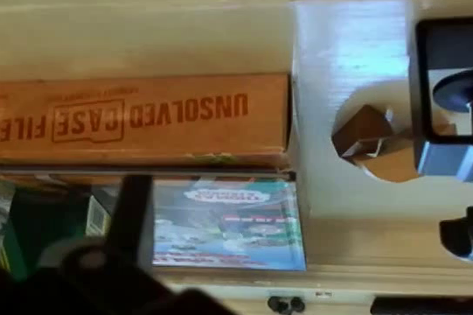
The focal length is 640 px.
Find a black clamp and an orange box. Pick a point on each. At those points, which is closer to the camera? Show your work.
Black clamp: at (465, 44), depth ≈ 33.2 cm
Orange box: at (115, 122), depth ≈ 40.3 cm
Comparison: 33.2 < 40.3
Closer to the camera: black clamp
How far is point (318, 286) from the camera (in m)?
0.650
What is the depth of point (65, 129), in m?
0.408
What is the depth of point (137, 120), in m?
0.401
